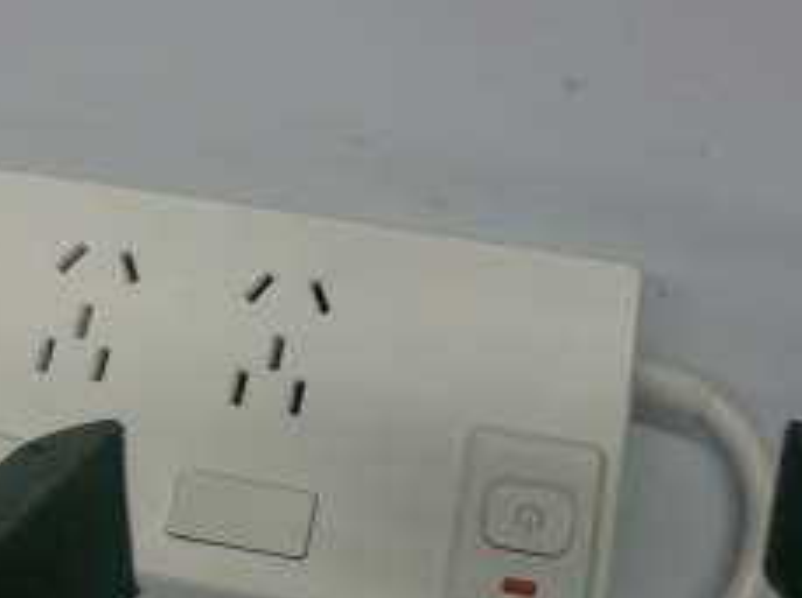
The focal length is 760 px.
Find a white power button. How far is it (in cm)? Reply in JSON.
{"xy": [530, 512], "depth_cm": 15.2}
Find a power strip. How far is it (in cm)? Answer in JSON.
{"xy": [358, 379], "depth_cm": 16.2}
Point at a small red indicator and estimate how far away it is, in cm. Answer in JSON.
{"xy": [520, 589], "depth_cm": 14.9}
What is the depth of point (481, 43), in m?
0.208
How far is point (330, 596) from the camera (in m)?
0.152
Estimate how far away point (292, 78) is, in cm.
20.7
